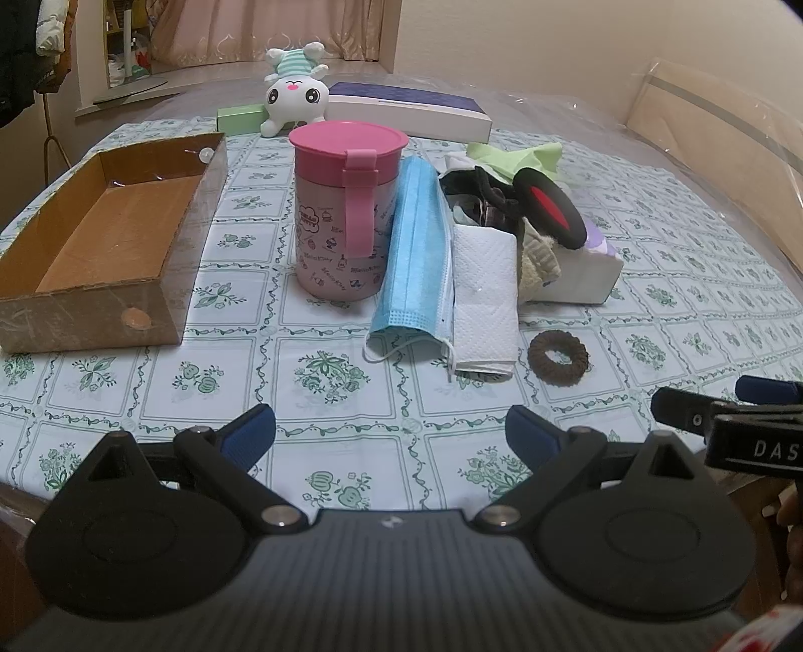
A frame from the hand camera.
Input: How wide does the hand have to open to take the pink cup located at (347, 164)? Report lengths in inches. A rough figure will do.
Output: 3 inches
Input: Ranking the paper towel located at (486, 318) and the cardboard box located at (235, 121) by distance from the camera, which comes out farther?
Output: the cardboard box
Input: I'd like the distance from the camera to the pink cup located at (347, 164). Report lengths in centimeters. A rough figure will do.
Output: 23 centimeters
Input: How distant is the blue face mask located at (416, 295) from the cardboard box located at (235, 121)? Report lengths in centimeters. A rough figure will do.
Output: 60 centimeters
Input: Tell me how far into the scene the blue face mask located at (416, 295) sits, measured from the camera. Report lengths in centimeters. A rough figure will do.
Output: 27 centimeters
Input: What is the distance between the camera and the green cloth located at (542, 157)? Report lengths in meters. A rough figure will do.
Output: 0.38 meters
